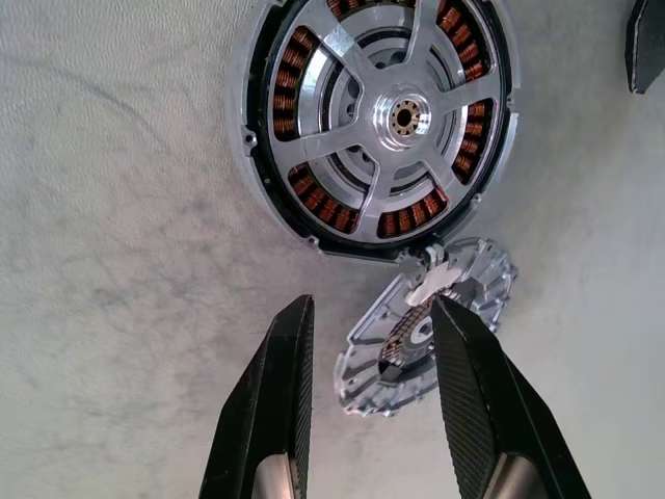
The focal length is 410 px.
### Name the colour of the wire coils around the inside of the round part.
Copper orange

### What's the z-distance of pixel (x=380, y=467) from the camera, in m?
0.206

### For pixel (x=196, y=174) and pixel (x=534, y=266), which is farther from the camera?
pixel (x=534, y=266)

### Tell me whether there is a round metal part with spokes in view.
Yes, a round metal part with spokes is in view.

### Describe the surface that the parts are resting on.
The parts are resting on a light grey, slightly mottled surface.

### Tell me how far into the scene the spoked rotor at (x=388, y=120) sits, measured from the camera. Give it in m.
0.120

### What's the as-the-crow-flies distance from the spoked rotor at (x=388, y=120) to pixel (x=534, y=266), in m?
0.137

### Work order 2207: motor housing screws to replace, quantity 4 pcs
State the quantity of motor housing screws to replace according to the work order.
The work order lists 4 pcs of motor housing screws to replace.

